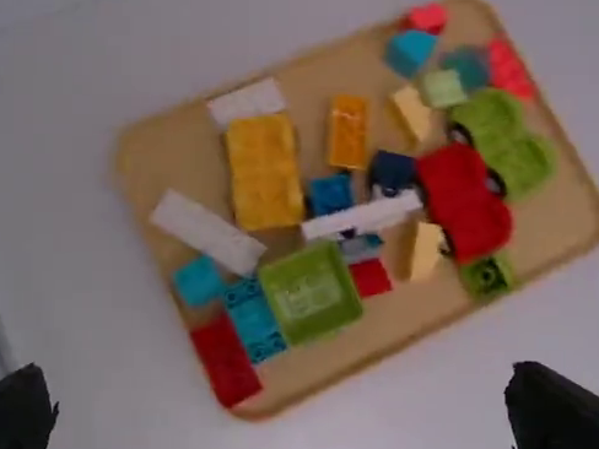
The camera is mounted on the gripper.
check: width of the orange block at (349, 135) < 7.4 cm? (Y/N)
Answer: Y
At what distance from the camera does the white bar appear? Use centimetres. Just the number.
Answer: 38
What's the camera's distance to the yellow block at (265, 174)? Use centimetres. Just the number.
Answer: 39
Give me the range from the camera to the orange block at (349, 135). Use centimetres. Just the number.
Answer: 41
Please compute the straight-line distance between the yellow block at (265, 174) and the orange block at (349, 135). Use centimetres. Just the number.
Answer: 8
